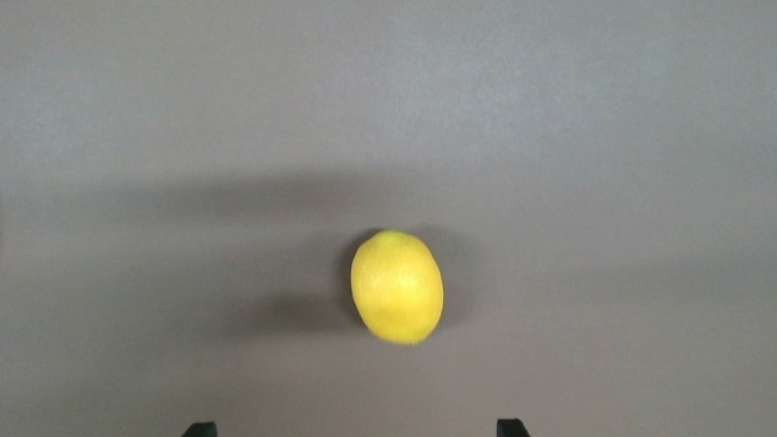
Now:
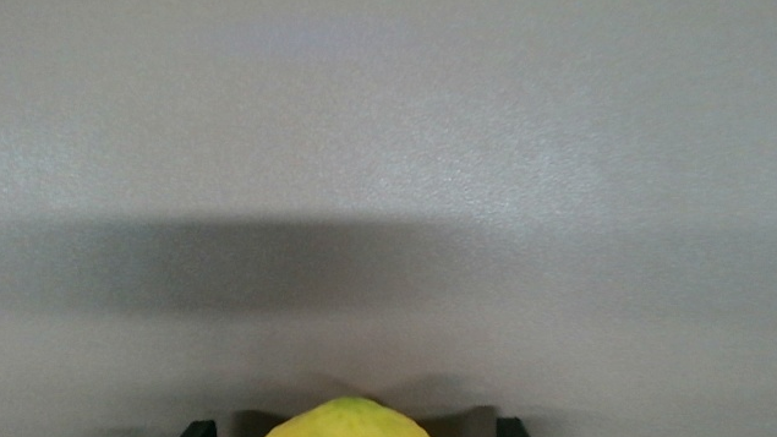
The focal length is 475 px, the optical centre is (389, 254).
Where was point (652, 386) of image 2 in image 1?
[542, 211]
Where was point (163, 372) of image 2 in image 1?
[338, 222]
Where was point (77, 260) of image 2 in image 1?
[299, 178]
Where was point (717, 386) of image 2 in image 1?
[569, 209]
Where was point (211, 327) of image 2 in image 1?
[357, 201]
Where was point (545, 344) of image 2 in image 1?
[495, 197]
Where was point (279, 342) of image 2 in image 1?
[385, 205]
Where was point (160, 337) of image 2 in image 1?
[336, 207]
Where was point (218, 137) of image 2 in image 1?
[353, 122]
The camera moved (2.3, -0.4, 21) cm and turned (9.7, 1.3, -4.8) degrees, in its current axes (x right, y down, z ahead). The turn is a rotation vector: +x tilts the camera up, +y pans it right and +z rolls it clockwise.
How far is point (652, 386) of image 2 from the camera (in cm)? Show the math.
In image 1: (542, 211)
Lens distortion: small
With the camera's turn undone = (542, 211) rotated by (-9.7, -1.3, 4.8) degrees = (530, 304)
Parallax in x = 530 - 652 = -122 px
Pixels from centre = 530 - 389 = 141 px
Depth = (focal length · move right - pixels from centre · move ahead) / parallax = (475 · 2.3 - 141 · 21) / (-122) = (1092.5 - 2961) / (-122) = -1868.5 / (-122) = 15.3 cm
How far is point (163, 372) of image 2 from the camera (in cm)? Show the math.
In image 1: (338, 222)
Lens distortion: small
With the camera's turn undone = (338, 222) rotated by (-9.7, -1.3, 4.8) degrees = (326, 298)
Parallax in x = 326 - 163 = 163 px
Pixels from centre = 326 - 389 = -63 px
Depth = (focal length · move right - pixels from centre · move ahead) / parallax = (475 · 2.3 - (-63) · 21) / 163 = (1092.5 - (-1323)) / 163 = 2415.5 / 163 = 14.8 cm
